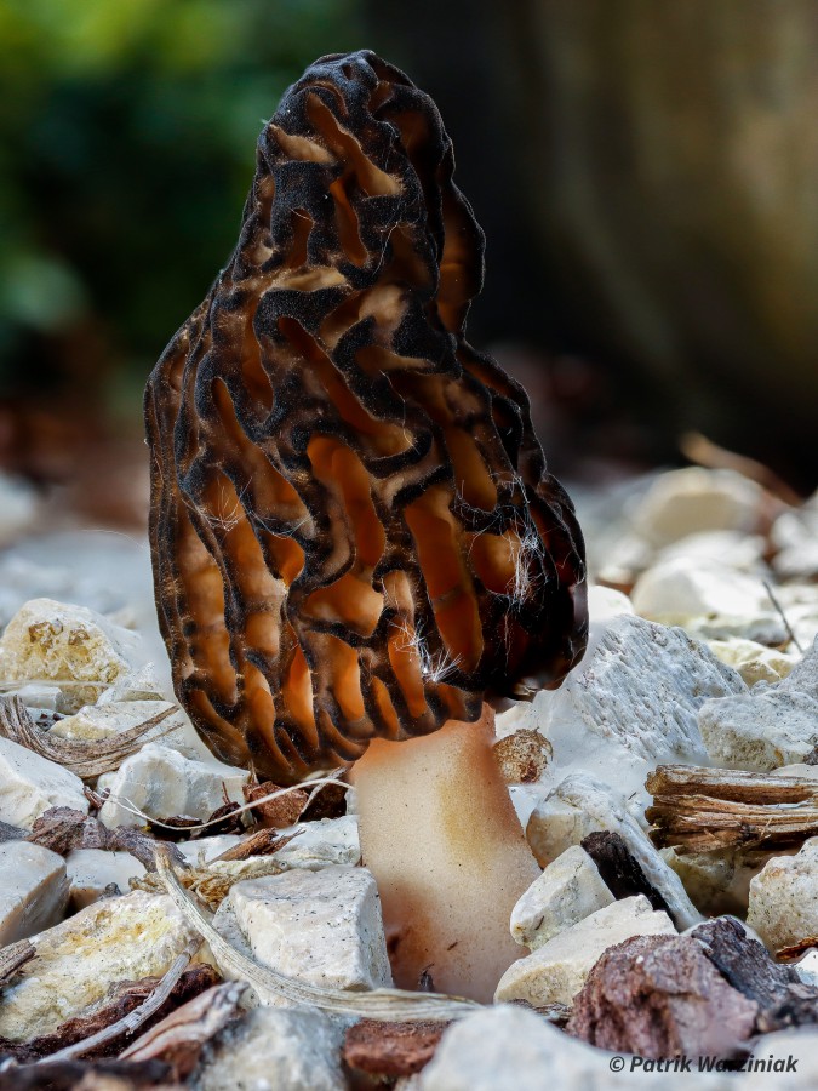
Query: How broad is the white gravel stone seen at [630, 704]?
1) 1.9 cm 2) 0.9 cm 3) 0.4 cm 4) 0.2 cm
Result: 1
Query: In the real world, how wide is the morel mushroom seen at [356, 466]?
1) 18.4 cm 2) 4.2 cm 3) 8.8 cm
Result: 2
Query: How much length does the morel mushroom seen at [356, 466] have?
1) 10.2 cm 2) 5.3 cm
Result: 1
